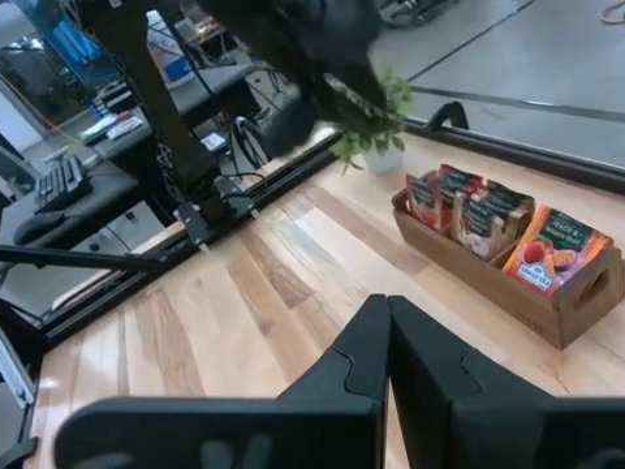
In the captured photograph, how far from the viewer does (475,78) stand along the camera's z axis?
2.986m

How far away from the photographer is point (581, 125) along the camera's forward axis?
6.697 ft

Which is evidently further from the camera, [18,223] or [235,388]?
[18,223]

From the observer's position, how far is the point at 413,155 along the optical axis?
2.291ft

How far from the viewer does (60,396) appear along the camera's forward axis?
0.609 metres

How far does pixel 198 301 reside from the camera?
2.104ft

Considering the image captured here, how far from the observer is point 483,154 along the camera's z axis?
2.005 ft

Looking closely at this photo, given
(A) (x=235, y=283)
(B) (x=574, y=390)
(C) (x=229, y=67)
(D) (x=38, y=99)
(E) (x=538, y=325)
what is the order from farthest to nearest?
(D) (x=38, y=99), (C) (x=229, y=67), (A) (x=235, y=283), (E) (x=538, y=325), (B) (x=574, y=390)

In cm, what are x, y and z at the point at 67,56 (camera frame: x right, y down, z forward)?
(-71.1, -51.8, 128.8)

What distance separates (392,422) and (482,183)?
10.33 inches

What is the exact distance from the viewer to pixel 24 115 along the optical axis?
14.090 ft

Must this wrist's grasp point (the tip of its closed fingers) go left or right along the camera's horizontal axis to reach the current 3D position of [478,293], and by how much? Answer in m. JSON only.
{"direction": "right", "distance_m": 0.151}

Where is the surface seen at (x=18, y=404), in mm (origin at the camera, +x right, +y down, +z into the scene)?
(-420, 244, 638)

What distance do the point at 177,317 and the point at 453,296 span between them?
40.0cm

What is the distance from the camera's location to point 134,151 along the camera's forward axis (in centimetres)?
107.1

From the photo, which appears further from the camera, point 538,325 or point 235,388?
point 235,388

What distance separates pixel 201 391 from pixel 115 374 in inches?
6.78

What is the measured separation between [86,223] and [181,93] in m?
0.457

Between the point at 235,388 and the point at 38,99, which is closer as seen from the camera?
the point at 235,388

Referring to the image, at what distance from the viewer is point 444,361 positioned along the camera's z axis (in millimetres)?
68

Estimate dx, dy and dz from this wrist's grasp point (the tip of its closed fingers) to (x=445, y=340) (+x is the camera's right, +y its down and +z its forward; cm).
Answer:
(0.5, 0.0, -3.1)

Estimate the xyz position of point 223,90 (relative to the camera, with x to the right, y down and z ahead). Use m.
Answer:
(-0.240, -0.392, 1.175)

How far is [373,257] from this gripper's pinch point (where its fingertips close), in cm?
43.6

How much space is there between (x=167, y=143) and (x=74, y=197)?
24.30 inches

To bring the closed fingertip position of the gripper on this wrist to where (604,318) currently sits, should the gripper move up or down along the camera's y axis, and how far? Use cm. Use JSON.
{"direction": "down", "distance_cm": 5.3}

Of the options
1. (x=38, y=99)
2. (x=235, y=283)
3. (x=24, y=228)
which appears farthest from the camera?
(x=38, y=99)

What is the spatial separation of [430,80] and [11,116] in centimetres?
390.1
